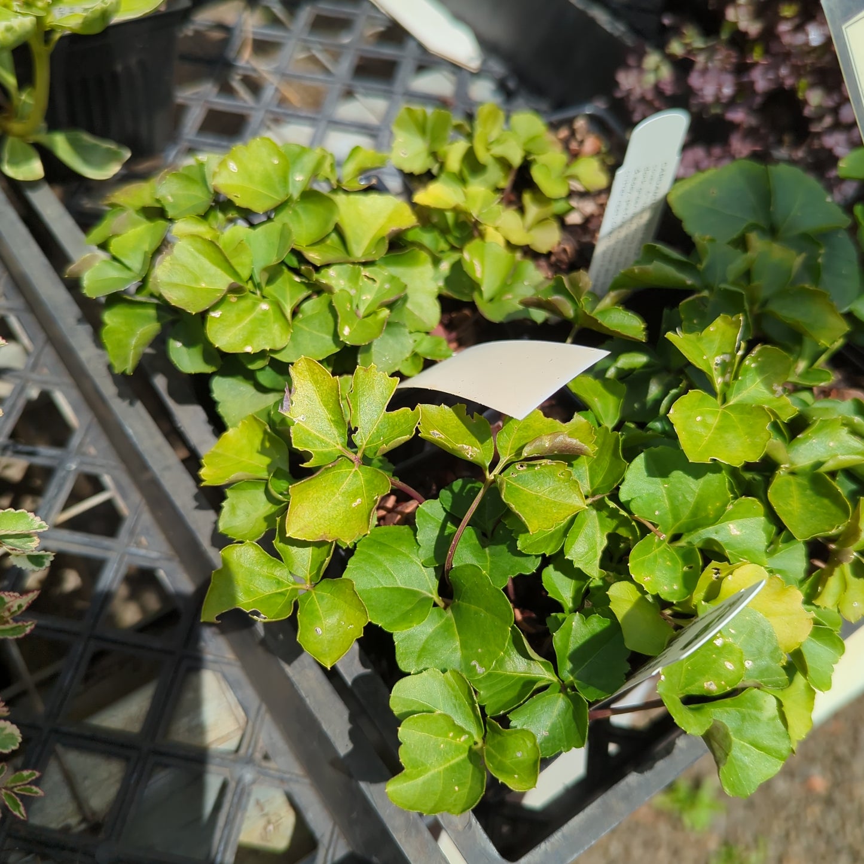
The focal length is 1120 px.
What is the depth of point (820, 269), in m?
0.381
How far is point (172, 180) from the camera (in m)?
0.379
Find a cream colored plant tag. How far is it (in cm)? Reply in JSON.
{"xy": [508, 372], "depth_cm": 32.4}
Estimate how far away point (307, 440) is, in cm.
31.0
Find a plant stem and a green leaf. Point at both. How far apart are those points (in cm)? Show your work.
Plant stem: pixel (465, 525), depth: about 32.4 cm
Green leaf: pixel (460, 629), depth: about 31.6 cm
Offset across the image: about 2.9 cm
Depth offset = 32.4 - 31.6 = 0.8 cm
Total distance = sqrt(offset across the image^2 + depth offset^2) = sqrt(2.9^2 + 0.8^2) = 3.0 cm
